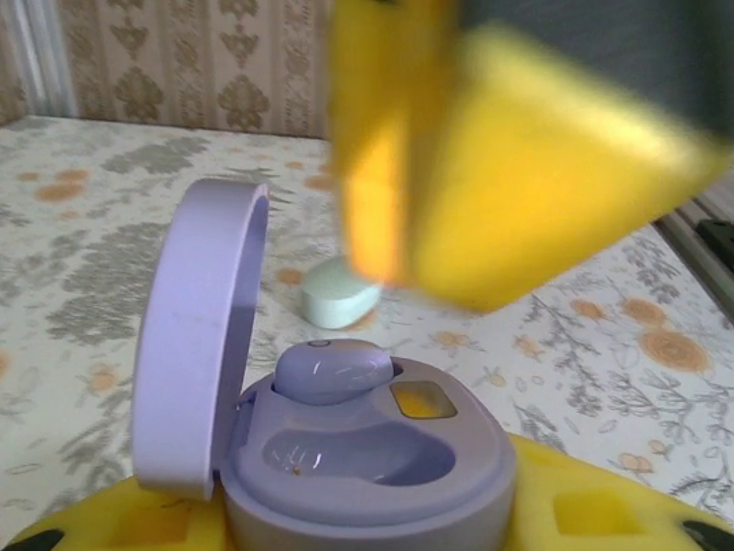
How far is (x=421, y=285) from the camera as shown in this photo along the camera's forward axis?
74 mm

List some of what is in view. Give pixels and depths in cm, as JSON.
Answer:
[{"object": "case", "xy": [371, 490], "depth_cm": 5.9}]

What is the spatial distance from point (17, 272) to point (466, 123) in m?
0.39

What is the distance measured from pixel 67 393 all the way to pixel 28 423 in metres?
0.02

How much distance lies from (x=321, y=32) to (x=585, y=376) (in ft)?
1.67

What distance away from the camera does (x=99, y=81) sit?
687 mm

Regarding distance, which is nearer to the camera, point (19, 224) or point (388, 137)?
point (388, 137)

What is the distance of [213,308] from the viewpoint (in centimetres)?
5.2

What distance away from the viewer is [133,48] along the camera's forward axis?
26.06 inches

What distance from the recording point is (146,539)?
67mm

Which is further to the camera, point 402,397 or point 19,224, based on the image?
point 19,224

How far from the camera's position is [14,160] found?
1.728 ft

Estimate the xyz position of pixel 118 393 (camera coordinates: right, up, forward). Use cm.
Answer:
(-12.5, -5.9, 26.6)

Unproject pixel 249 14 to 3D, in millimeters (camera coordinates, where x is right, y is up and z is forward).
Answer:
(-140, 311, 626)

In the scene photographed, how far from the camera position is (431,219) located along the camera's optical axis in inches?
2.60

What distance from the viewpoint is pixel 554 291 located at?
14.72 inches

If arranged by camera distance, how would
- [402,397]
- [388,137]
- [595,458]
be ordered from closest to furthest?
[402,397]
[388,137]
[595,458]

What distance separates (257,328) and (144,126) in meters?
0.44
